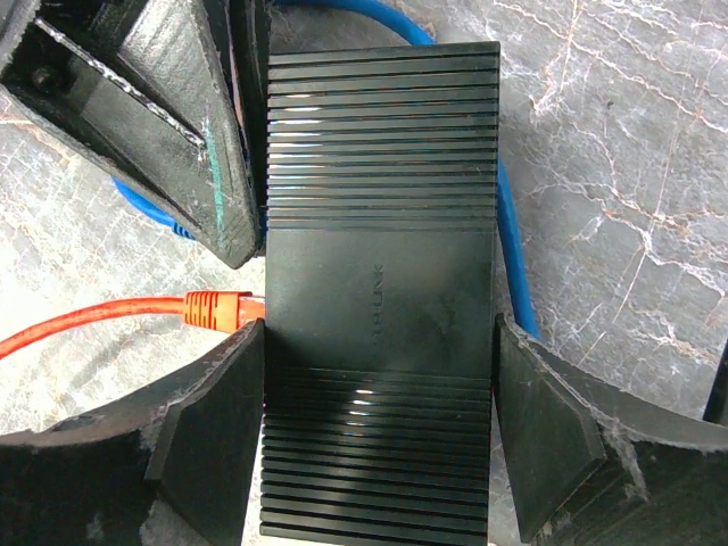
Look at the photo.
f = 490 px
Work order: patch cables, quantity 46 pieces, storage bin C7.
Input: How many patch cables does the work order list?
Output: 46 pieces
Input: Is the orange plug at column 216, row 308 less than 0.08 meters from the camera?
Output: no
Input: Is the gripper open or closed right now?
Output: It looks closed around the black ribbed device.
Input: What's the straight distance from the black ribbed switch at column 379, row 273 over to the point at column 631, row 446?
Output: 0.082 meters
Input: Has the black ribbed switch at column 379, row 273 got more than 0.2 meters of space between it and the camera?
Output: no
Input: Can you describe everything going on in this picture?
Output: Black gripper fingers surround a black, ribbed TP-Link device in the middle of the view. An orange-red cable with a matching plug comes in from the left, and a blue cable runs behind the device. Underneath is a grey, marble-like surface with pale veins.
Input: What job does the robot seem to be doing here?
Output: It seems to be handling a piece of network equipment with cables around it.
